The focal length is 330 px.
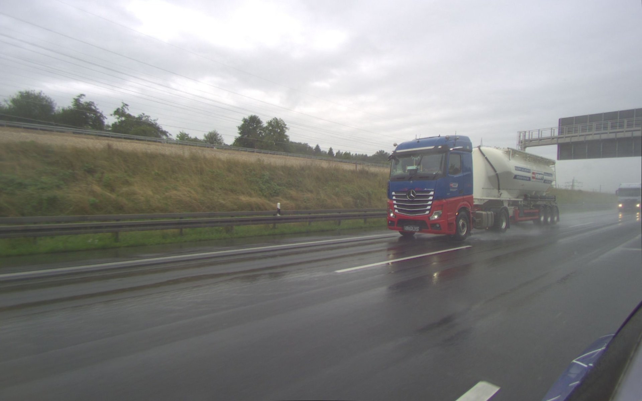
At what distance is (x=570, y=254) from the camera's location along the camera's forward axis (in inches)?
344

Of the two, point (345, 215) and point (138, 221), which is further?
point (345, 215)

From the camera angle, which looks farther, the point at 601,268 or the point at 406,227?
the point at 406,227

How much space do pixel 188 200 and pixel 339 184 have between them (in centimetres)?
1190

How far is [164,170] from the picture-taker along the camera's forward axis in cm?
1762

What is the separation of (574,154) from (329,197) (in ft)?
107

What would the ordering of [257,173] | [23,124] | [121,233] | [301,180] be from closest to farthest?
[121,233] → [257,173] → [301,180] → [23,124]

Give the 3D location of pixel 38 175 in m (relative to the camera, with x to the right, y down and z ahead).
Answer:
(-11.12, -0.80, 13.28)

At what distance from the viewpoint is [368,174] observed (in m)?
30.3

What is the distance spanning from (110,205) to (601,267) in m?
15.6

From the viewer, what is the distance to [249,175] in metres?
20.8

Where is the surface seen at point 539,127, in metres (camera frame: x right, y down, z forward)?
(26.21, -7.82, 39.11)

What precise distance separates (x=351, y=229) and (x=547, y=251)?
8.96 metres

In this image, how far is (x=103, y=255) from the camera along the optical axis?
991 centimetres

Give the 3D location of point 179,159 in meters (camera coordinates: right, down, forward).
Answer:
(-7.91, -2.07, 19.11)

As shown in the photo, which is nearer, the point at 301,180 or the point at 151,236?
the point at 151,236

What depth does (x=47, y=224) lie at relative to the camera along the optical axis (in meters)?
9.25

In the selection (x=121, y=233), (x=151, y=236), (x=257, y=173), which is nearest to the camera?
(x=121, y=233)

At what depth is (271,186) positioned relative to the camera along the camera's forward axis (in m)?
19.7

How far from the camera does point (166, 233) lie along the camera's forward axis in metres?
11.6

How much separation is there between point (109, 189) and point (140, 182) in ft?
4.46

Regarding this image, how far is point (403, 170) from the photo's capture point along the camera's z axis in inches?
494

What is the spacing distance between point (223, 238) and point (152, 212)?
3927mm
